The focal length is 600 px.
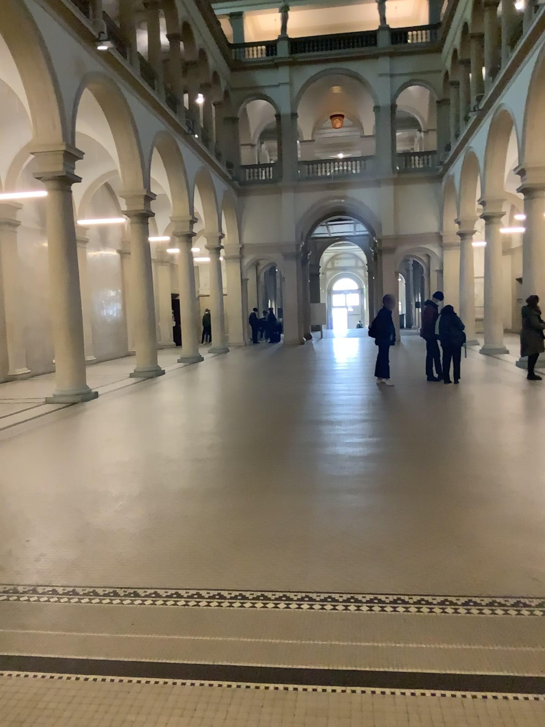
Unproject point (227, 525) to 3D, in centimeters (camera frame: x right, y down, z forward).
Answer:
(-32, 124, 438)

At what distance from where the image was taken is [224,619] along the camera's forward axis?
10.1ft

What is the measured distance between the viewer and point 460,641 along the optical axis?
9.14 feet

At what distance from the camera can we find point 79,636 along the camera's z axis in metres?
2.96

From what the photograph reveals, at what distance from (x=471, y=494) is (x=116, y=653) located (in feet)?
10.0

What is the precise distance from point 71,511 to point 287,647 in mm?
2526

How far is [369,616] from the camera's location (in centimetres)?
303

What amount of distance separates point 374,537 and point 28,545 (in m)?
2.36

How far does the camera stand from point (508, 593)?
127 inches

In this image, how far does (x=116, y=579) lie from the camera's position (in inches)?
140

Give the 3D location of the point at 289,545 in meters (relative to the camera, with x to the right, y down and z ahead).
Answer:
(0.12, 1.26, 3.99)

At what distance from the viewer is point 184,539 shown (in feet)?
13.6

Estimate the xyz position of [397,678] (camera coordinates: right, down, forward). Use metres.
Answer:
(0.53, 1.36, 2.53)

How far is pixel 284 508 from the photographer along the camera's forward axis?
15.4 feet

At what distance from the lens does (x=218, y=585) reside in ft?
11.4
